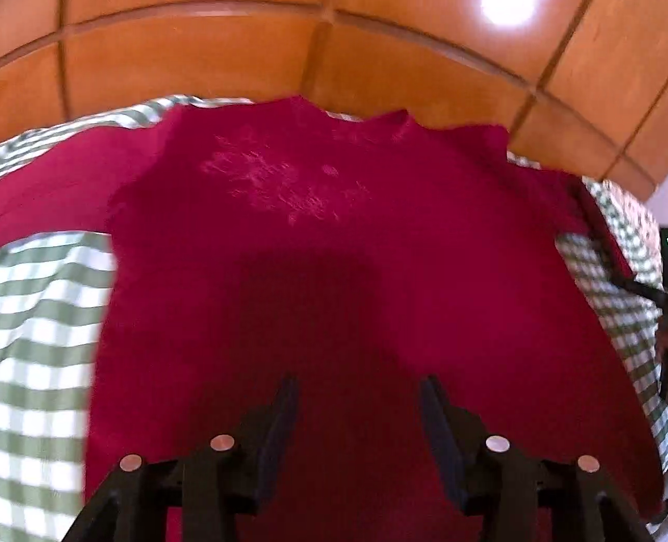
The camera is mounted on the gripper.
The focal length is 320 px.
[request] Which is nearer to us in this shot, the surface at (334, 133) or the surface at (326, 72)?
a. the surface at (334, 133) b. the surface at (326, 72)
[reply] a.
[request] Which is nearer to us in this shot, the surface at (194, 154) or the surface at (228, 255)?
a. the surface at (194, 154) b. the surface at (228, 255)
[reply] b.
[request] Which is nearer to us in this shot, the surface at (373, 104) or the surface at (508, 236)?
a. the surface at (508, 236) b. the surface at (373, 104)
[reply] a.
